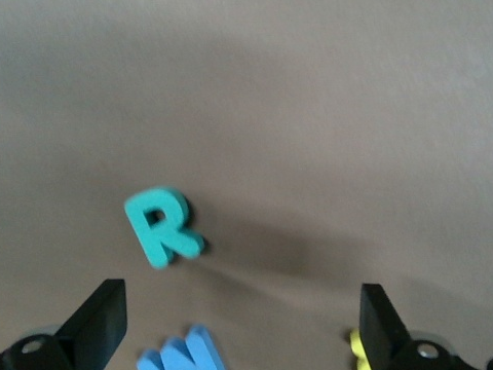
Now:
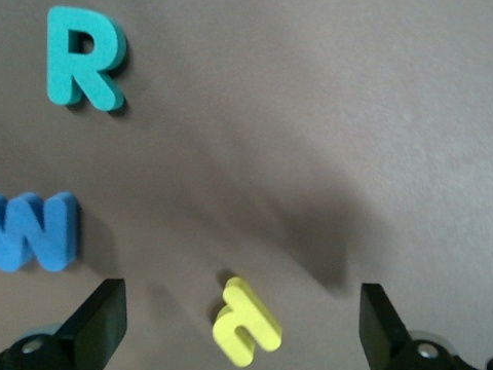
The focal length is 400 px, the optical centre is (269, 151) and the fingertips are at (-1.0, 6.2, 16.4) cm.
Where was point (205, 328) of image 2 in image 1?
out of view
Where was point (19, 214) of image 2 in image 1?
[171, 358]
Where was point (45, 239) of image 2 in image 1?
out of view
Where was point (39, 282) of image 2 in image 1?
out of view
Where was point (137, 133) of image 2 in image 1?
[223, 257]
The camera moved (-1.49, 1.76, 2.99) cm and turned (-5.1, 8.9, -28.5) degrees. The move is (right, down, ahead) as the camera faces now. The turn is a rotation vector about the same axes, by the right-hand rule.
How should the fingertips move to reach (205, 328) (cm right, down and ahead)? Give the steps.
Same point in image 1: out of view, so can't triangulate
Depth ≈ 16.8 cm
Right of the camera = (x - centre x) * depth / focal length = (205 - 269) * 16.8 / 400 = -2.7 cm
Down from the camera = (y - centre y) * depth / focal length = (328 - 151) * 16.8 / 400 = 7.4 cm
From the fingertips = (right, down, depth) - fingertips = (-2.7, 7.4, 16.8) - (-1.0, 6.2, 16.4) = (-1.7, 1.2, 0.4) cm
Would closing now pinch that exact spot? maybe
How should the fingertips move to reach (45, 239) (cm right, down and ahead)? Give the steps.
Same point in image 1: out of view, so can't triangulate
Depth ≈ 15.5 cm
Right of the camera ≈ -8.8 cm
Down from the camera ≈ 3.5 cm
From the fingertips = (right, down, depth) - fingertips = (-8.8, 3.5, 15.5) - (-1.0, 6.2, 16.4) = (-7.8, -2.7, -0.9) cm
Would closing now pinch that exact spot? no
